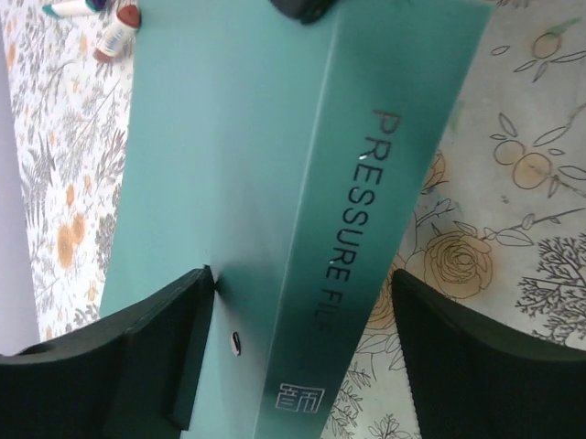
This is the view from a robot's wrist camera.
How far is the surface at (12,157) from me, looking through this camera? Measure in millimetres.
roughly 565 mm
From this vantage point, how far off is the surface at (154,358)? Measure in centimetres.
roughly 9.2 cm
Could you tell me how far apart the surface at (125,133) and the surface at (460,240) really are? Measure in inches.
roughly 11.0 in
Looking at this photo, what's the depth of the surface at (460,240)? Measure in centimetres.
roughly 14.8 cm
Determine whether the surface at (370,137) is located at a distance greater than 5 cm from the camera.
yep
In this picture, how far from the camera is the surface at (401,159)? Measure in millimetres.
roughly 77 mm
